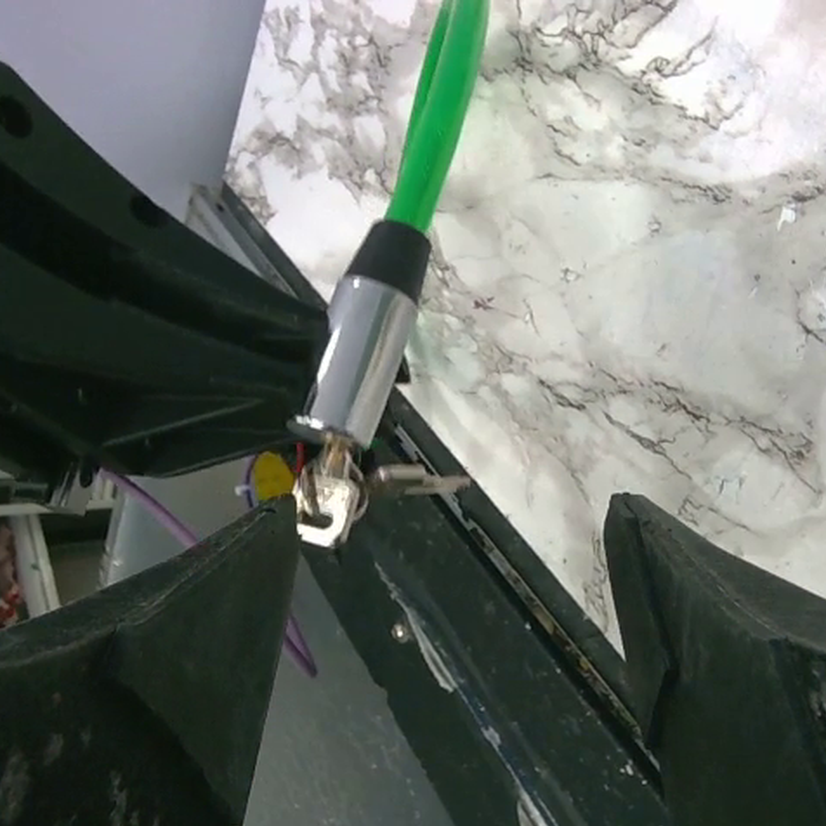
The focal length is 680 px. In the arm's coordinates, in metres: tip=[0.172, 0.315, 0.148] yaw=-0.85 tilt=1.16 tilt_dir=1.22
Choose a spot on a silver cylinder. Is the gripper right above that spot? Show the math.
Silver cylinder: at (370, 316)
Going straight down, the gripper lands at: (750, 490)
Gap right in the picture ≈ -0.022 m
Gap up in the picture ≈ 0.046 m
Picture right, in the arm's axes = (cos(yaw), sin(yaw)) = (cos(-0.85), sin(-0.85)) = (0.660, -0.751)
Picture up, in the arm's axes = (-sin(yaw), cos(yaw)) = (0.751, 0.660)
Move = gap right · picture right + gap up · picture up = -0.022 · (0.660, -0.751) + 0.046 · (0.751, 0.660) = (0.020, 0.047) m
New position = tip + move = (0.172, 0.315) + (0.020, 0.047) = (0.192, 0.362) m
Distance to move = √(0.020² + 0.047²) = 0.051 m
Lined up (within 0.02 m)? 0.051 ≥ 0.02, so no
